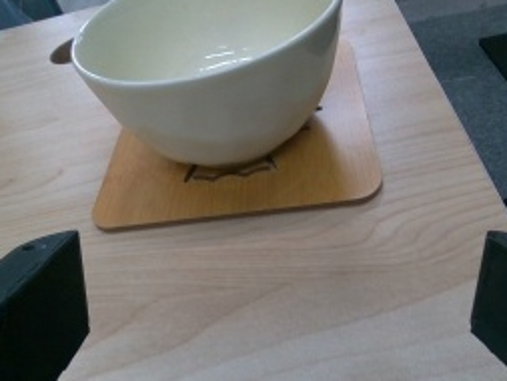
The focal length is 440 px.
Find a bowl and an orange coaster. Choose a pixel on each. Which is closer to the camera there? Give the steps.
Bowl: at (205, 57), depth ~ 25.6 cm
Orange coaster: at (319, 173), depth ~ 20.2 cm
Comparison: 20.2 < 25.6
Answer: orange coaster
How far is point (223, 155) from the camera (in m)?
0.193
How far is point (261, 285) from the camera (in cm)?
17.4
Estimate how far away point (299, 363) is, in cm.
15.0
